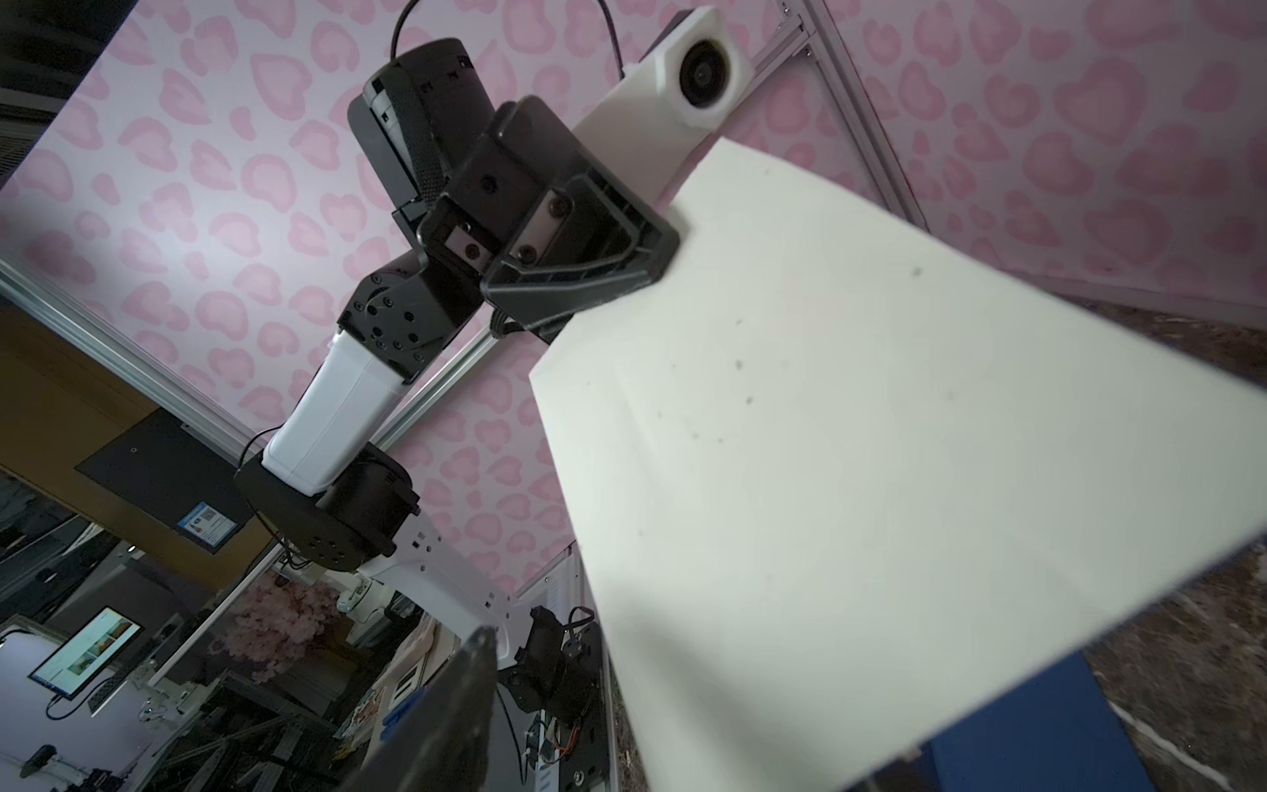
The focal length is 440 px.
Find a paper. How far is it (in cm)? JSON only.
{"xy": [891, 474], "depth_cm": 5.9}
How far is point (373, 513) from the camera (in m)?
0.416
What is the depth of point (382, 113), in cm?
21.3
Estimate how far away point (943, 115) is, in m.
0.543
